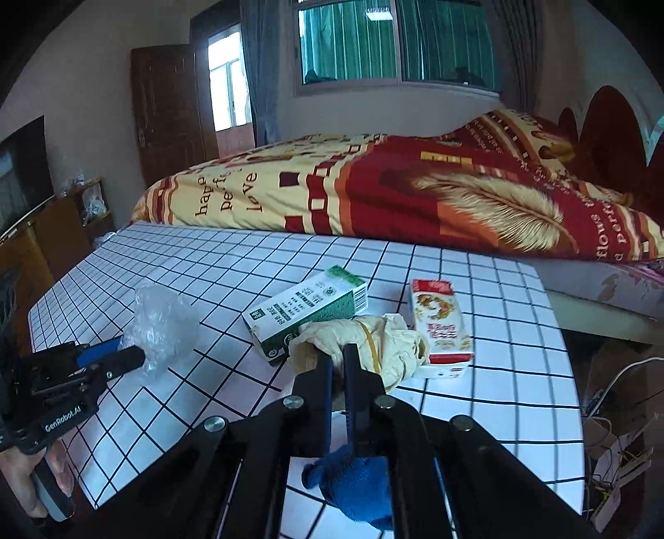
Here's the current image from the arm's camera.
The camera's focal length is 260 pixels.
What's the range from the camera to the spot at (228, 245) (mm)? Reply in plain English.
Looking through the camera, the spot at (228, 245) is about 473 mm away.
What's the range from the camera to the spot at (324, 158) (mm)? Reply in plain English.
Looking through the camera, the spot at (324, 158) is about 621 mm away.
What's the range from the camera to the spot at (242, 242) (mm)? Reply in plain English.
Looking through the camera, the spot at (242, 242) is about 475 mm away.
What's the range from the camera to the spot at (432, 110) (mm)? Reply in plain English.
Looking through the camera, the spot at (432, 110) is about 1364 mm away.
